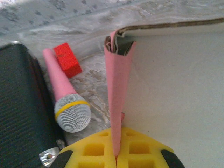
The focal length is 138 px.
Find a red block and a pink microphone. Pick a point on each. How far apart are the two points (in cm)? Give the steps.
Red block: pixel (68, 59), depth ≈ 24.6 cm
Pink microphone: pixel (67, 101), depth ≈ 19.0 cm
Difference in the image plane ≈ 7.0 cm
Depth difference = 24.6 − 19.0 = 5.6 cm
Straight-line distance = √(difference in the image plane² + depth difference²) = √(7.0² + 5.6²) = 9.0 cm
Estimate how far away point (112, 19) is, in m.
0.331
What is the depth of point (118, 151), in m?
0.060
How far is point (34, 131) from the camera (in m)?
0.157
